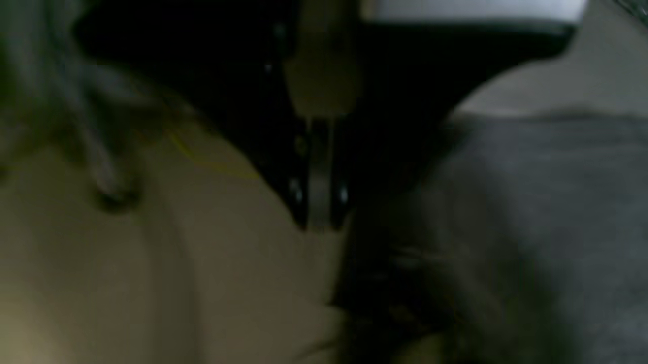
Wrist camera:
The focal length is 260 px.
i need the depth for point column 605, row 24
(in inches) 13.1
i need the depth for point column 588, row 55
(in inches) 10.8
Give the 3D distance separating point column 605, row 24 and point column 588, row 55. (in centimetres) 13.5
